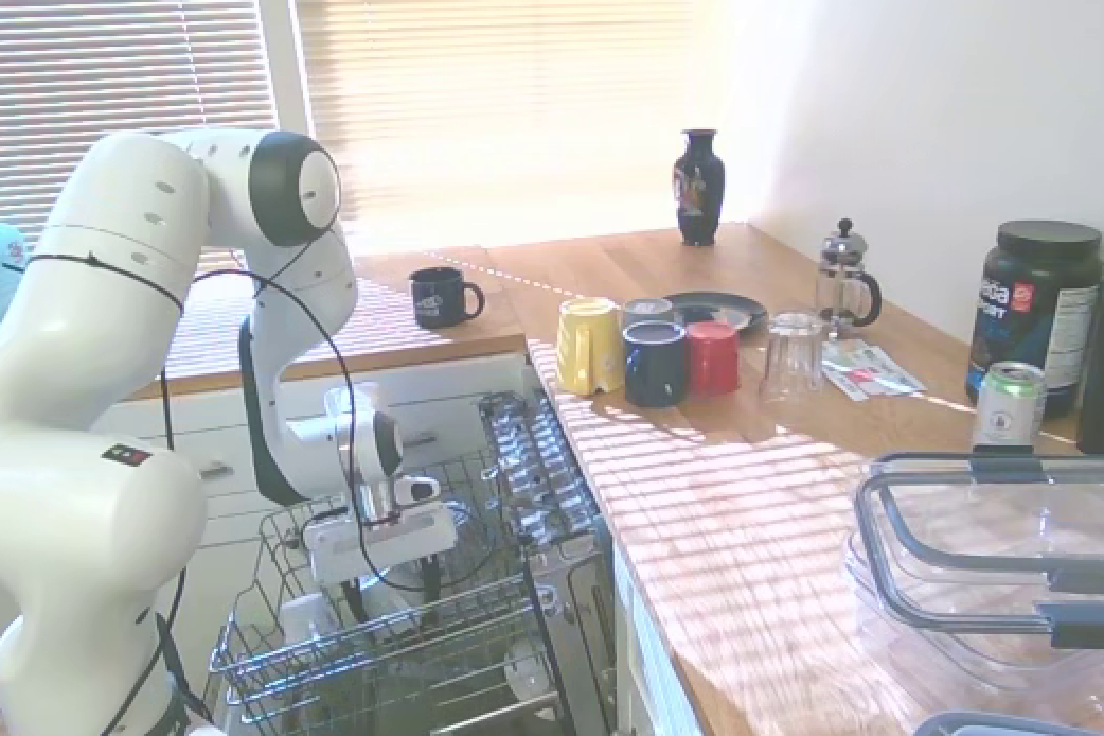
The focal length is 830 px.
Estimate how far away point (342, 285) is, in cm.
88.8
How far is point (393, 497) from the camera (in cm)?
111.3
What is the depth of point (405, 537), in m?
1.142
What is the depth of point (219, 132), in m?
0.733
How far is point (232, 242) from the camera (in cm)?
75.5
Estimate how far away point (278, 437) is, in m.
0.988
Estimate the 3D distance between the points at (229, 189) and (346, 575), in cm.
59.3
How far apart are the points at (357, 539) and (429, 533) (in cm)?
9.9
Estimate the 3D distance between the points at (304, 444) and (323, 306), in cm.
20.6
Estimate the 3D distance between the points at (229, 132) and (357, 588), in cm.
64.0
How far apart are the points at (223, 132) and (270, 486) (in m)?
0.439
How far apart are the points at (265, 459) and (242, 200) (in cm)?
37.9
